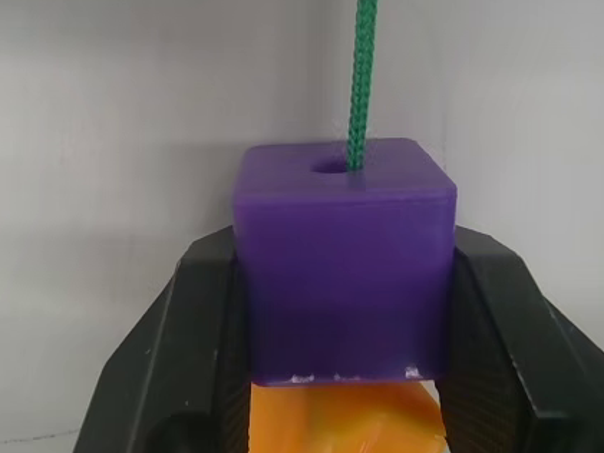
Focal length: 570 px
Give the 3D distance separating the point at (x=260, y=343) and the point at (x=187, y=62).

50 millimeters

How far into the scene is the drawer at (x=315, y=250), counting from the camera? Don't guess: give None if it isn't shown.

None

